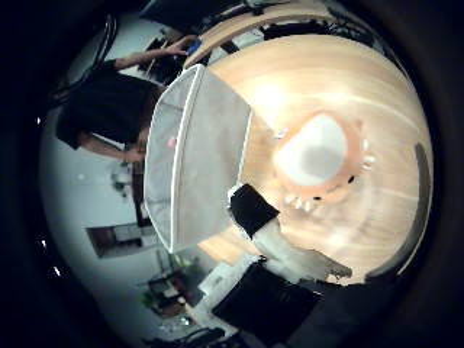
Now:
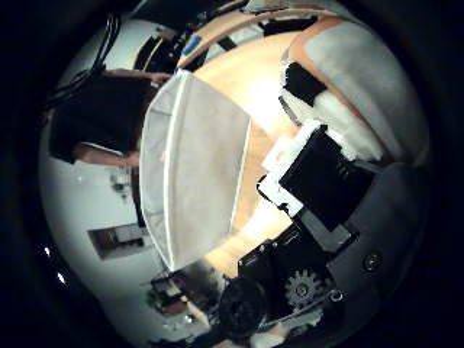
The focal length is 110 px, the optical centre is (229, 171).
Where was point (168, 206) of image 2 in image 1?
[177, 174]
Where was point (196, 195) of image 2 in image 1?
[202, 169]
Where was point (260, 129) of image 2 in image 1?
[260, 119]
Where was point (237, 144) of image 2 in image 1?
[239, 131]
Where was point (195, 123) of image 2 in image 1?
[205, 106]
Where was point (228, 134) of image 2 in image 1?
[232, 120]
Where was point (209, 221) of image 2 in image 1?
[212, 200]
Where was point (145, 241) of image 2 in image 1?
[144, 241]
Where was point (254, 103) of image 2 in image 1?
[255, 98]
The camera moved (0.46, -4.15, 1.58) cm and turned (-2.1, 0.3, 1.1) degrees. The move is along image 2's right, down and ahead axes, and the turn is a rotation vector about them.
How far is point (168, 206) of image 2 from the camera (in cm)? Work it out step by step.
Same point in image 1: (177, 174)
Lens distortion: too large to triangulate
Estimated depth ≈ 11.8 cm
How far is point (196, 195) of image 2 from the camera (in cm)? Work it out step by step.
Same point in image 1: (202, 169)
Lens distortion: small
Without the rotation = (202, 169) rotated by (2.1, -0.3, -1.1) degrees = (201, 165)
Parallax in y = 165 - 195 = -30 px
Pixels from centre = 165 - 171 = -6 px
Depth = (focal length × move down - pixels from centre × move ahead) / parallax = (110 × (-4.15) - (-6) × 1.58) / (-30) = (-456.5 - (-9.48)) / (-30) = -447.02 / (-30) = 14.9 cm
